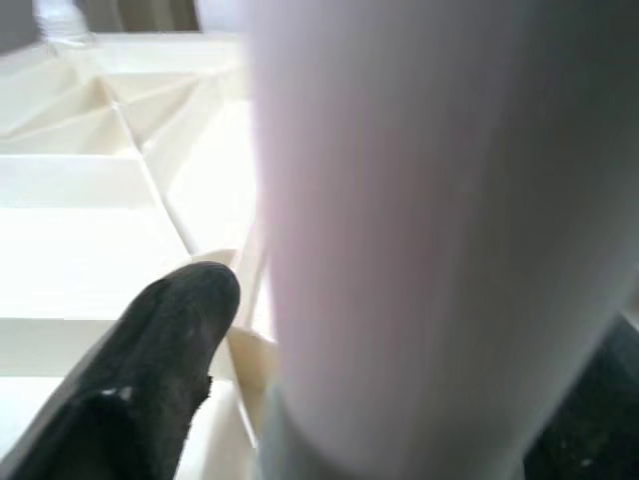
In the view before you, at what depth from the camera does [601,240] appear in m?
0.06

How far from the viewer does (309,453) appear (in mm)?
70

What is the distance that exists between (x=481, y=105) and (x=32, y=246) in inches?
7.63

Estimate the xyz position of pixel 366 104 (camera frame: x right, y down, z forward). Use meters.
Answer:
(0.007, -0.019, 0.058)

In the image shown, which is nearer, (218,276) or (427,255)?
(427,255)

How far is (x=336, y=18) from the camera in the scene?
7.1cm

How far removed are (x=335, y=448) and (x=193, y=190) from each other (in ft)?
0.56

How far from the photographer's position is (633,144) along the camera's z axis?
0.170ft

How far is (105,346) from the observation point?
0.06 meters

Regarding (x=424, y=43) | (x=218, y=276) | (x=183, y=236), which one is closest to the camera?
(x=424, y=43)

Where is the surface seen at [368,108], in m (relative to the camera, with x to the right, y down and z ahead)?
(0.007, -0.018, 0.058)

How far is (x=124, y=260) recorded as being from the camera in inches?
6.69

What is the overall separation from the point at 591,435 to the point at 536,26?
5.8 cm

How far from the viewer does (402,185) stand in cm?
6.1

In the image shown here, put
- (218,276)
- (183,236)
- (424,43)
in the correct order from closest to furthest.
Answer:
(424,43)
(218,276)
(183,236)

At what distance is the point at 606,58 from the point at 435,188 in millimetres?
24

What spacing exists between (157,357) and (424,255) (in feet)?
0.14

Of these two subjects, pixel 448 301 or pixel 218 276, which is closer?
pixel 448 301

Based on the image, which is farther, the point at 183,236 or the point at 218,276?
the point at 183,236

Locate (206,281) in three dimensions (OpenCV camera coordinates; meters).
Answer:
(-0.023, 0.010, 0.083)

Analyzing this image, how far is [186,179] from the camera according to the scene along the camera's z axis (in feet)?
0.73

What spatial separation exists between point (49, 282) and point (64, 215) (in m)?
0.05

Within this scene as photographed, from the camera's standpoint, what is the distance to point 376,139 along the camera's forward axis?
60 millimetres
